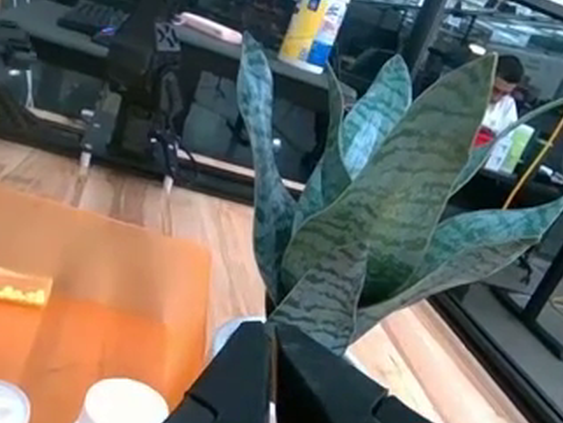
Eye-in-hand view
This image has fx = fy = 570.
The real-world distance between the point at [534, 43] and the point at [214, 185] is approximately 131.3 in.
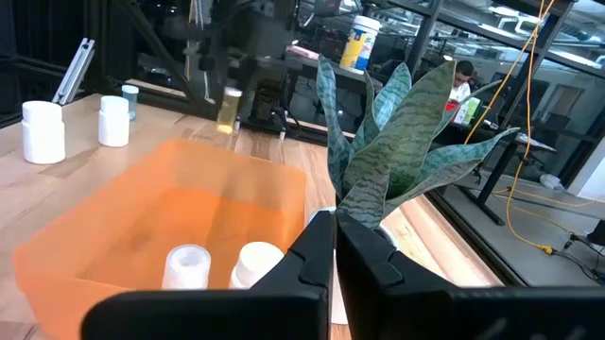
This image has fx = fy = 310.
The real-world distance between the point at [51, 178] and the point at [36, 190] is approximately 1.2 in.
